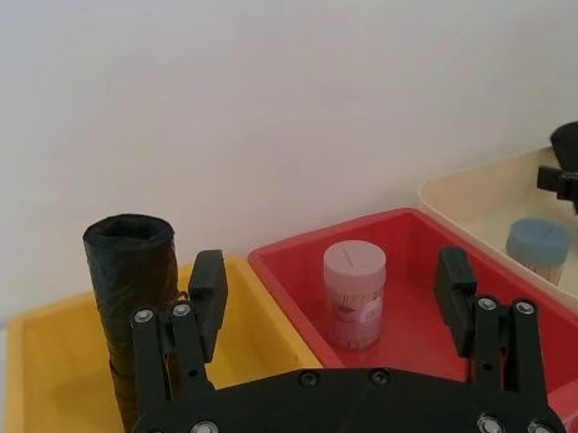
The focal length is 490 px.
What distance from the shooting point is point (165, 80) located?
42.4cm

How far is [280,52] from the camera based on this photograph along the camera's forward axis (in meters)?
0.459

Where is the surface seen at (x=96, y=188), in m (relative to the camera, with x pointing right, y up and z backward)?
(-0.167, 0.024, -0.437)

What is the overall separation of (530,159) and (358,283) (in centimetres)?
36.9

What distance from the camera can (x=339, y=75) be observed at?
0.498 metres

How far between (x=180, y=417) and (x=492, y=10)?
0.556m

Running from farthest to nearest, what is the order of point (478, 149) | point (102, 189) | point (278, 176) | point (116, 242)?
point (478, 149), point (278, 176), point (102, 189), point (116, 242)

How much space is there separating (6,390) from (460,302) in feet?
0.962

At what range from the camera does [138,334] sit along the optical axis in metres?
0.146

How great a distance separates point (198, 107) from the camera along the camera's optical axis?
1.467 ft

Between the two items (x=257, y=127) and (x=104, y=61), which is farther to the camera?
(x=257, y=127)

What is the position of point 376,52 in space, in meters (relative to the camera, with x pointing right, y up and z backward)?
(0.092, 0.170, -0.507)

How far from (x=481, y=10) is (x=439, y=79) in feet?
0.272

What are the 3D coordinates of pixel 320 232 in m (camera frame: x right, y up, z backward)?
(0.031, -0.015, -0.476)

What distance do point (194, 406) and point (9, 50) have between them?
1.149 ft

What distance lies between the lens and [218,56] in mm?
436

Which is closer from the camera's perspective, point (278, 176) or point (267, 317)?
point (267, 317)

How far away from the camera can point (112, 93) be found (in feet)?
1.345

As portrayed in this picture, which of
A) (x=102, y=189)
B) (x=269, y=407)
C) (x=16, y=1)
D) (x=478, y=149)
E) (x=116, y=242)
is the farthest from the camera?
(x=478, y=149)

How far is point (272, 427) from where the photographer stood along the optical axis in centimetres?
10.8

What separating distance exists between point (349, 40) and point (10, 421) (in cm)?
41.8

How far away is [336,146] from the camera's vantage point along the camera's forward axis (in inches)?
21.08

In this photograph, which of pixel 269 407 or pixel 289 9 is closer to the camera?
pixel 269 407
